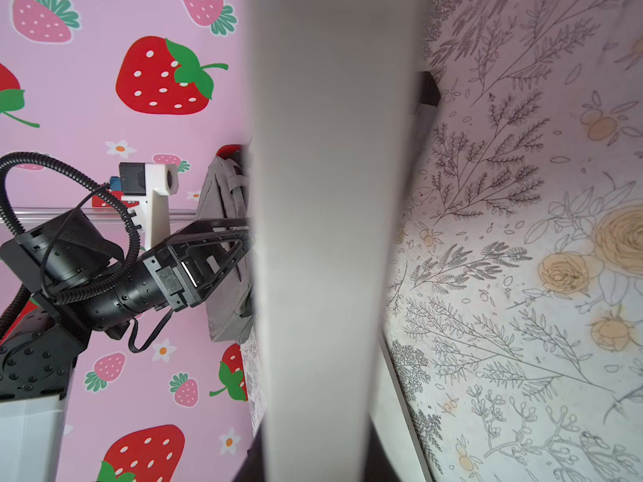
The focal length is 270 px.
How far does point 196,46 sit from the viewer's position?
488 mm

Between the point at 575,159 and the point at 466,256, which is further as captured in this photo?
the point at 466,256

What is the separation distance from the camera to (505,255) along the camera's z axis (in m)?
0.221

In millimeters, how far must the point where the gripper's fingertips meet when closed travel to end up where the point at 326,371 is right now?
52

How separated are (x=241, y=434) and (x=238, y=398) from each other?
0.089 meters

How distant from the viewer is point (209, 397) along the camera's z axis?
0.807 meters

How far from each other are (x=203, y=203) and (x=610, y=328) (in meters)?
0.821

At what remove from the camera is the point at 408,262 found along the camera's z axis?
297mm

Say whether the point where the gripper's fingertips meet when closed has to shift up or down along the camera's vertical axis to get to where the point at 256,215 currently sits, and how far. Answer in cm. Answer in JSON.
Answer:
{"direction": "up", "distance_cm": 5.3}

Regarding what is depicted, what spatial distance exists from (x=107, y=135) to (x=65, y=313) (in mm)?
510

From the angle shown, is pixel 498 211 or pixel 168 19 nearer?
pixel 498 211

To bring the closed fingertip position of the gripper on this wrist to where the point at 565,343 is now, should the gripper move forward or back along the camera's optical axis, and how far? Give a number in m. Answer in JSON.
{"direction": "forward", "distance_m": 0.098}

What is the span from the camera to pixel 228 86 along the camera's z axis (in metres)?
0.578

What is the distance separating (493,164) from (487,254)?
0.228 feet

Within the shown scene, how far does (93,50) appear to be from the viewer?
44.7 cm

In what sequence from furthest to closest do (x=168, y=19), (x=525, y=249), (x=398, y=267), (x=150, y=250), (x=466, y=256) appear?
(x=168, y=19) → (x=398, y=267) → (x=150, y=250) → (x=466, y=256) → (x=525, y=249)

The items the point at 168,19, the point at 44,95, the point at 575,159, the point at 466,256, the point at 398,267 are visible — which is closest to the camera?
the point at 575,159

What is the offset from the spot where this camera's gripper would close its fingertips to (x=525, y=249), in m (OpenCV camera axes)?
(0.156, -0.043, 0.113)

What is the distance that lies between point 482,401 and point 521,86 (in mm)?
241

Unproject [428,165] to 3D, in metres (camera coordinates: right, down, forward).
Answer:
(0.106, -0.071, 0.272)

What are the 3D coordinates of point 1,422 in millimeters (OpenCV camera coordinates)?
(-309, 163, 253)

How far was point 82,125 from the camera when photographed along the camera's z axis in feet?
1.835

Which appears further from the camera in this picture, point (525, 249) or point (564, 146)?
point (525, 249)

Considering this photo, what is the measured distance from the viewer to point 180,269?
10.14 inches

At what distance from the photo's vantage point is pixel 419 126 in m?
0.271

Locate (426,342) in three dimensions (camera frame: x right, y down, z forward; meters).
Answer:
(0.108, 0.098, 0.285)

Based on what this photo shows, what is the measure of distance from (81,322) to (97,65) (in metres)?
0.452
